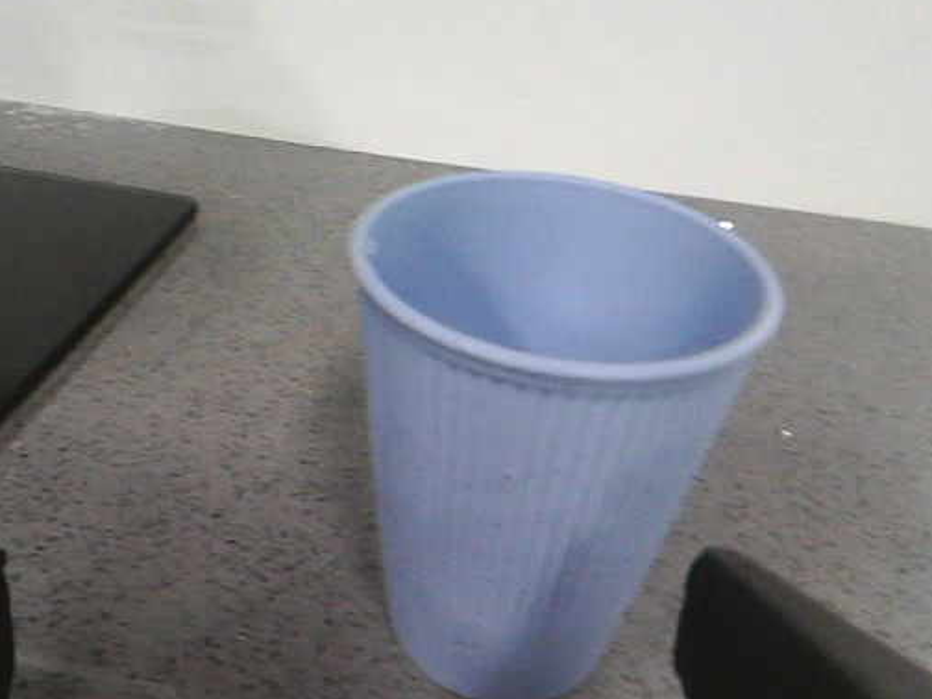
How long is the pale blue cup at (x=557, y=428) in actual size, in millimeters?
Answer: Estimated 108 mm.
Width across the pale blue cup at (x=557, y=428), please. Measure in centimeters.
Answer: It's about 7.1 cm across.
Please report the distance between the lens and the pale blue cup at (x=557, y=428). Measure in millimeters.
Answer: 153 mm.
